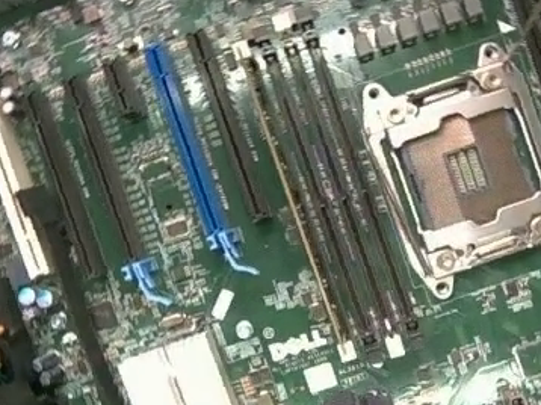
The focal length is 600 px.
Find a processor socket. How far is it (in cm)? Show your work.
Position in the image: (458, 145)
Edge pixels: (437, 83), (497, 257)
Span in pixels = √((497 - 437)² + (257 - 83)²) = 184 px
True span ≈ 8.4 cm
Distance = focal length · true span / span in pixels = 600 · 8.4 / 184 = 27.4 cm
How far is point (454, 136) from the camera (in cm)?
27.2
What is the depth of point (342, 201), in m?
0.27
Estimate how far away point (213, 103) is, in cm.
27.1
